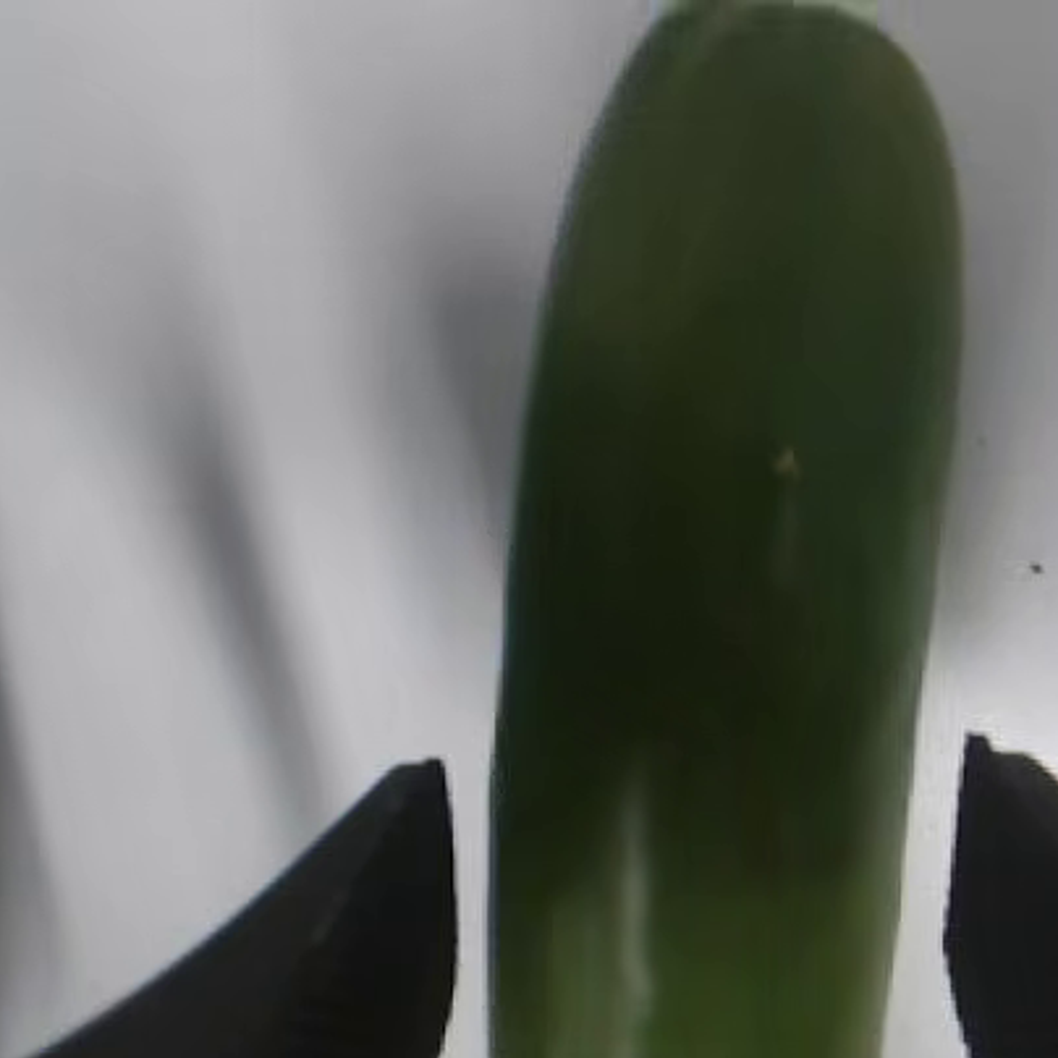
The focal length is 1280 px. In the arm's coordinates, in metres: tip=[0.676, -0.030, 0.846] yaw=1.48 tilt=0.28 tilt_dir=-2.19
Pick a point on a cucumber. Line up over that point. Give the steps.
Cucumber: pixel (724, 658)
Spot straight below the gripper: (703, 850)
Offset right in the image ≈ 0.001 m
Offset up in the image ≈ 0.019 m
Image right, in the arm's axes = (cos(yaw), sin(yaw)) = (cos(1.48), sin(1.48)) = (0.091, 0.996)
Image up, in the arm's axes = (-sin(yaw), cos(yaw)) = (-0.996, 0.091)
Move = offset right × image right + offset up × image up = 0.001 × (0.091, 0.996) + 0.019 × (-0.996, 0.091) = (-0.019, 0.003) m
New position = tip + move = (0.676, -0.030) + (-0.019, 0.003) = (0.657, -0.027) m
Distance to move = √((-0.019)² + 0.003²) = 0.019 m
Lined up to begin with (within 0.02 m)? 0.019 < 0.02, so yes
